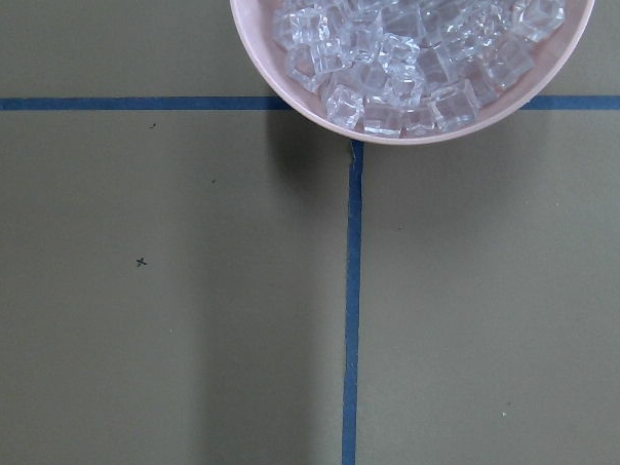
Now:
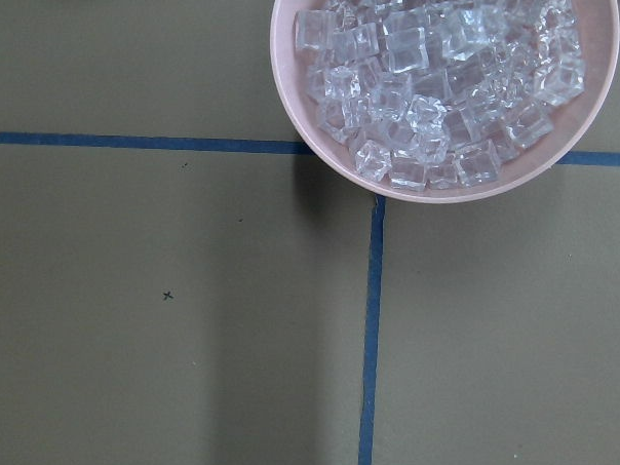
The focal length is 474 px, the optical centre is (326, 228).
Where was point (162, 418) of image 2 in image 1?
[141, 388]
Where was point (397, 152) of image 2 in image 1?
[371, 98]
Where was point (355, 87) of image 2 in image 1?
[324, 30]
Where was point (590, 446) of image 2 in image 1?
[582, 401]
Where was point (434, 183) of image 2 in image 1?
[411, 130]
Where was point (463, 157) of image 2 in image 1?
[439, 99]
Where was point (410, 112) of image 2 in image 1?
[381, 53]
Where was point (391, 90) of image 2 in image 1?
[360, 28]
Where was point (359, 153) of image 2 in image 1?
[330, 100]
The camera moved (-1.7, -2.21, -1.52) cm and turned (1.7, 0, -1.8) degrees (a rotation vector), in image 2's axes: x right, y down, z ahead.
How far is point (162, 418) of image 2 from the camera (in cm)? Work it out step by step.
Match in image 1: (141, 388)
Lens distortion: small
With the camera's turn undone = (141, 388) rotated by (-1.7, 0, 1.8) degrees = (134, 398)
Parallax in x = 134 − 162 = -28 px
Pixels from centre = 134 − 326 = -192 px
Depth = (focal length × move right − pixels from centre × move ahead) ÷ parallax = (474 × (-1.7) − (-192) × (-1.52)) ÷ (-28) = (-805.8 − 291.84) ÷ (-28) = -1097.64 ÷ (-28) = 39.2 cm
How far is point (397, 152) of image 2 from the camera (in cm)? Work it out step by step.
Match in image 1: (371, 98)
Lens distortion: small
With the camera's turn undone = (371, 98) rotated by (-1.7, 0, 1.8) degrees = (374, 114)
Parallax in y = 114 − 152 = -38 px
Pixels from centre = 114 − 228 = -114 px
Depth = (focal length × move down − pixels from centre × move ahead) ÷ parallax = (474 × (-2.21) − (-114) × (-1.52)) ÷ (-38) = (-1047.54 − 173.28) ÷ (-38) = -1220.82 ÷ (-38) = 32.1 cm
